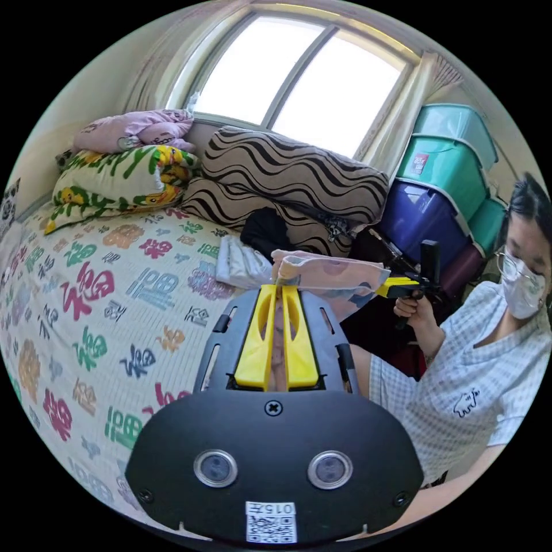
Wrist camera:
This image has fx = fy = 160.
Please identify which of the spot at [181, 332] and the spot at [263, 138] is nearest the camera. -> the spot at [181, 332]
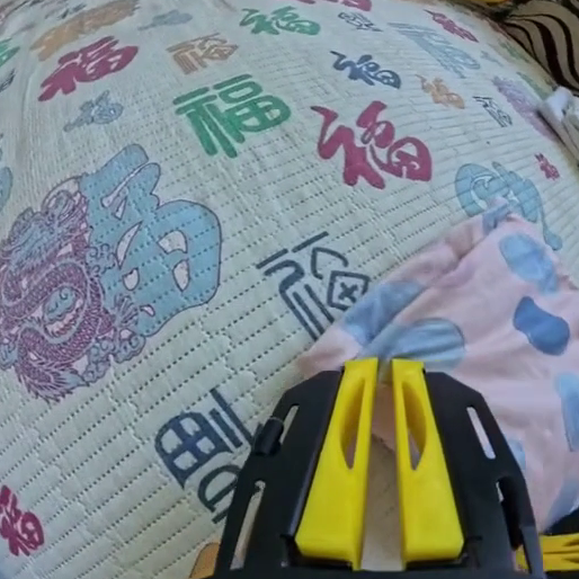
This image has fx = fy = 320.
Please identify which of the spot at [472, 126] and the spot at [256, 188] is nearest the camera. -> the spot at [256, 188]
